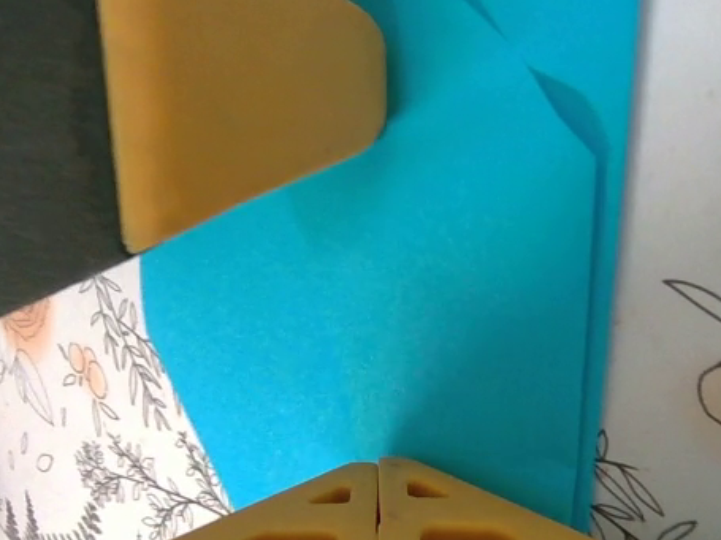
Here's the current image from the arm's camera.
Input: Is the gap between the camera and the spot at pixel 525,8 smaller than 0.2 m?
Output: yes
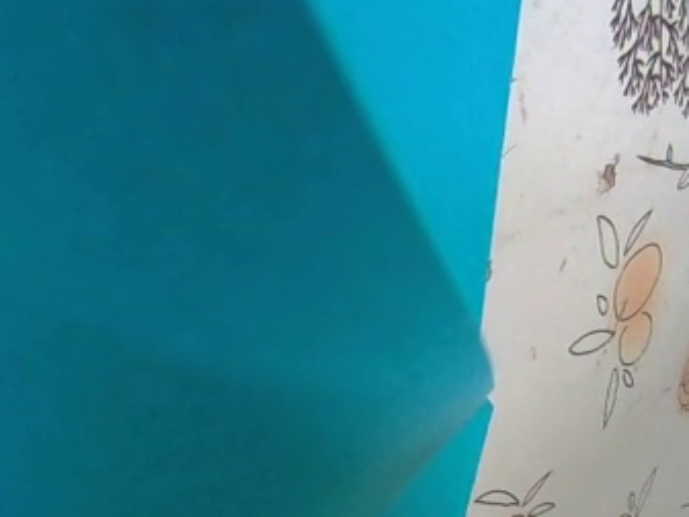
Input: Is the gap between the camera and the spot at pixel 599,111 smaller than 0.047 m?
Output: no
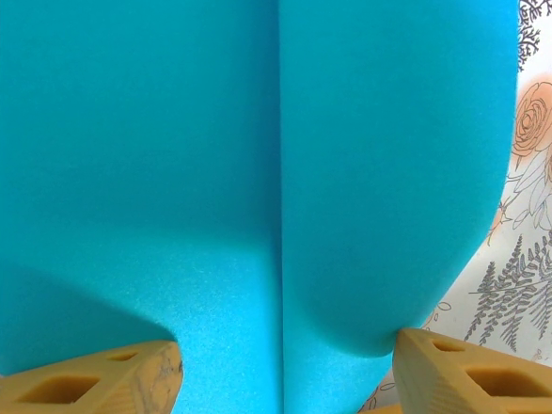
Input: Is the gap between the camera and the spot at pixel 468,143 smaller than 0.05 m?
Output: no
